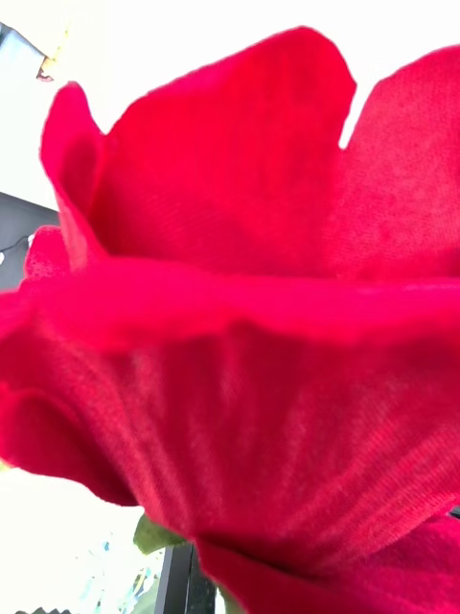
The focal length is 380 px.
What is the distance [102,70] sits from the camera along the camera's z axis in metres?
1.639

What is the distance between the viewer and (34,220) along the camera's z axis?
1.903 m

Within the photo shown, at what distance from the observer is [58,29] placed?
1279 millimetres

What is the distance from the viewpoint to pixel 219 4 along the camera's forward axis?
1630 mm

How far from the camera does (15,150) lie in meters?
1.737

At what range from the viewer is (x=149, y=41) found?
1628 millimetres

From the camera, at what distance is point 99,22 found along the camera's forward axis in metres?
1.501

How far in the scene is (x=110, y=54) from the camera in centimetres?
160.5

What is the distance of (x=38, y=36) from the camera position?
1.262 metres
